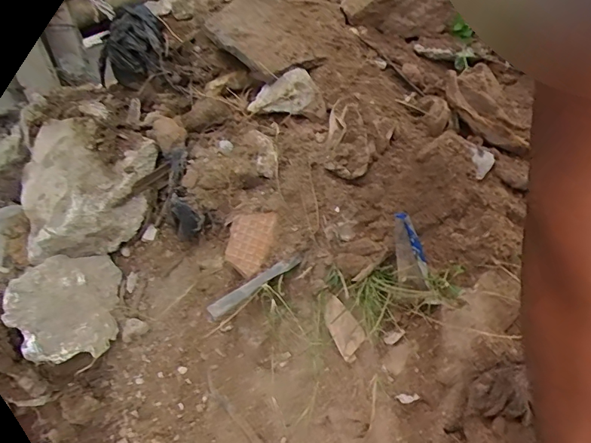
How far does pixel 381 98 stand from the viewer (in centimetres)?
61.4

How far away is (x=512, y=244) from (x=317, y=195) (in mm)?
243

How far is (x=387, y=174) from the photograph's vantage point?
56.4cm

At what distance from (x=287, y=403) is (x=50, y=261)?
1.064 feet

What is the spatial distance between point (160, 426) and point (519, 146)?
23.11 inches

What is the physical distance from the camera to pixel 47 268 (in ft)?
1.720

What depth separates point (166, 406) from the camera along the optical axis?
51.8 centimetres

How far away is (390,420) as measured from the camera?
0.528m

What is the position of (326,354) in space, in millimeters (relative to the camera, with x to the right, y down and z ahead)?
(36, 153, 513)

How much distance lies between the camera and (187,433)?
501 mm

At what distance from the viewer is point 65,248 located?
54.2cm

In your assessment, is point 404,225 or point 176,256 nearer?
point 404,225

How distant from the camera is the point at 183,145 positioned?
581mm

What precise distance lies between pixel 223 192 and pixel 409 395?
1.073 feet

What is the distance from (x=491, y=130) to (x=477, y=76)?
8.5 cm

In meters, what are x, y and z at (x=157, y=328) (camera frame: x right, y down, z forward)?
(-0.170, 0.132, 0.551)

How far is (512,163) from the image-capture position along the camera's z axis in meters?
0.609

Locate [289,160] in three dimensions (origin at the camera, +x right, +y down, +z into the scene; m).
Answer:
(-0.007, -0.076, 0.548)

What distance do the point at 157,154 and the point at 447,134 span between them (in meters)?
0.384

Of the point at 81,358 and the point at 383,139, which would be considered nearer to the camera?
the point at 81,358
